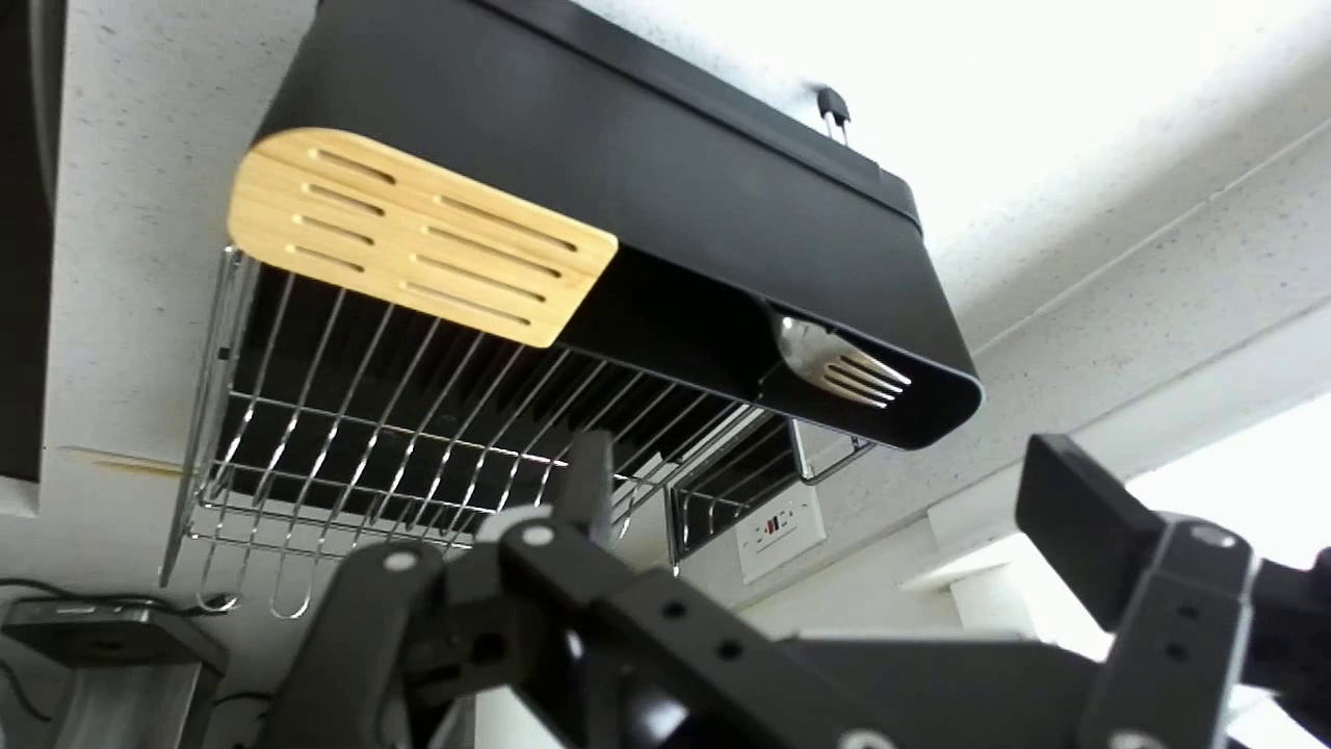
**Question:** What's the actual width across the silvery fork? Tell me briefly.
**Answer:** I'd estimate 0.024 m.

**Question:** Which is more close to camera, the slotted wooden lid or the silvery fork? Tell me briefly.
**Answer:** The slotted wooden lid, by the look of it.

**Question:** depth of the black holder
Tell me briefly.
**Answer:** The black holder sits about 0.283 m away.

